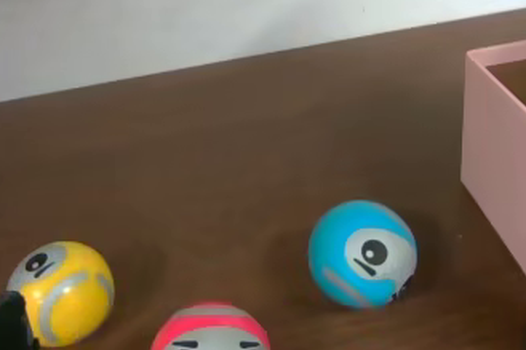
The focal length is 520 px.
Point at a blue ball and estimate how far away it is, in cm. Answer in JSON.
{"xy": [363, 250], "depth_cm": 26.3}
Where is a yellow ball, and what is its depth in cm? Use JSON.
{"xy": [61, 278], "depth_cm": 27.6}
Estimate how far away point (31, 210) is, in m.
0.424
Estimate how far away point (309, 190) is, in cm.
39.3
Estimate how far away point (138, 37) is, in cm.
59.2
